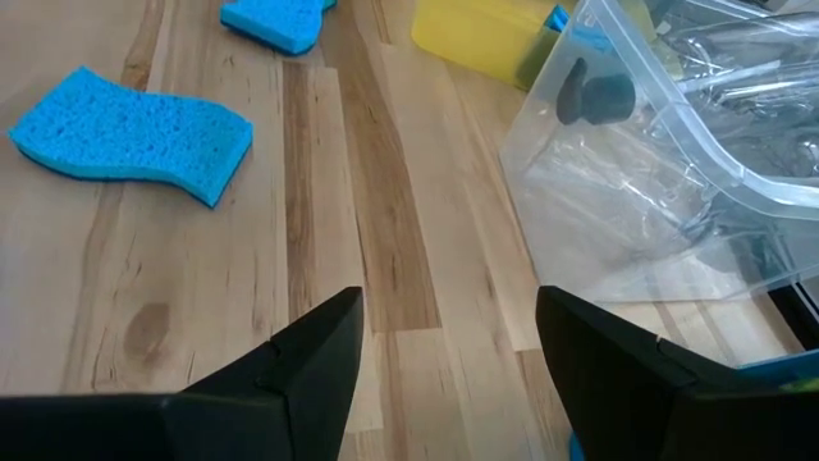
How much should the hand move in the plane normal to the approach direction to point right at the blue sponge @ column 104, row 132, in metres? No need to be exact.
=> 0.19 to the left; 0.03 up
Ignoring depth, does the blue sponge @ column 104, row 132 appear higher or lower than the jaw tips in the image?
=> higher
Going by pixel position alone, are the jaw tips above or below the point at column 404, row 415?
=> above
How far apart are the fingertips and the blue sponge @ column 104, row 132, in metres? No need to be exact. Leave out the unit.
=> 0.23
